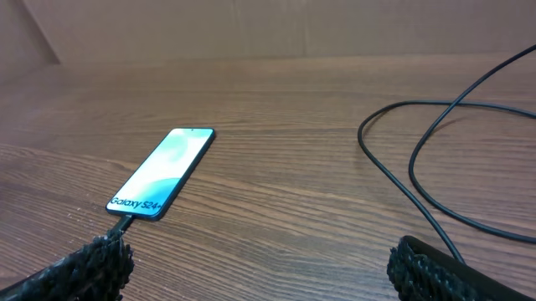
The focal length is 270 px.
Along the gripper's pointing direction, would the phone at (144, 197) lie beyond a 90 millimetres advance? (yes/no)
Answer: yes
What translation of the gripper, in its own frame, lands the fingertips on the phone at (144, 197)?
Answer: In the gripper's frame, the offset from the fingertips to the phone at (144, 197) is 13.8 centimetres to the left, 10.6 centimetres down and 18.2 centimetres forward.
